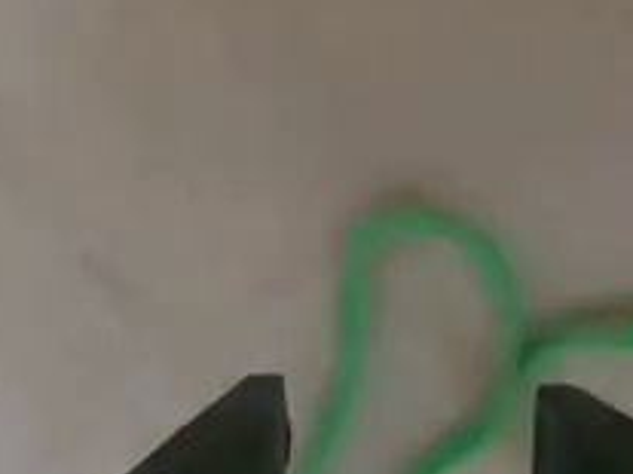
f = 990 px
> From the camera, how far is the spot at pixel (71,175), in millimetres?
148 millimetres
> closest to cam between the spot at pixel (221,90) and the spot at pixel (212,356)?
the spot at pixel (221,90)
> what depth is the spot at pixel (230,16) at
I need it in millimetres.
132 millimetres
